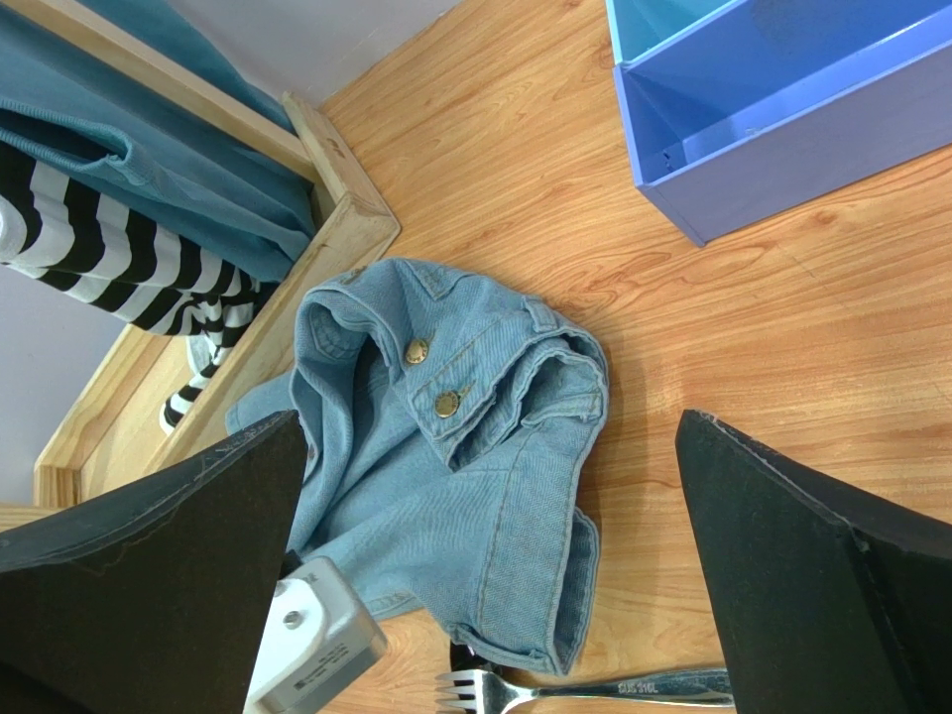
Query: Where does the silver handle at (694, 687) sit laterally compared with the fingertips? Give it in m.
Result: 0.092 meters to the right
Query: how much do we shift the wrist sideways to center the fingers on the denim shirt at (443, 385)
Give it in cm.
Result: 2.9 centimeters to the left
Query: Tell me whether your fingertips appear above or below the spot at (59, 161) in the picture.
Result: below
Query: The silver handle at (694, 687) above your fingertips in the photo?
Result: no
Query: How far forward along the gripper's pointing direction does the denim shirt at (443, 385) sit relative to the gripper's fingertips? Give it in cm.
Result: 15.4 centimeters
